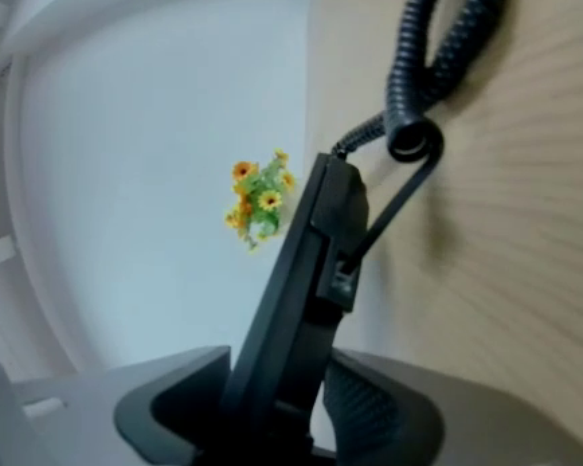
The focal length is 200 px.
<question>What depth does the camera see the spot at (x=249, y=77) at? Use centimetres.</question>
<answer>68.0 cm.</answer>
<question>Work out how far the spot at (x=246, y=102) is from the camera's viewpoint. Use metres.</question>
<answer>0.706 m.</answer>
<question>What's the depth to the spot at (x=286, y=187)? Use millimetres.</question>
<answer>304 mm.</answer>
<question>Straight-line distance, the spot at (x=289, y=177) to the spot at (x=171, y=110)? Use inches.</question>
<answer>29.5 in.</answer>
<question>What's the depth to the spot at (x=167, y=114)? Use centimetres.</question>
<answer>69.9 cm.</answer>
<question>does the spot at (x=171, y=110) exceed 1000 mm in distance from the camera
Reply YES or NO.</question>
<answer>NO.</answer>
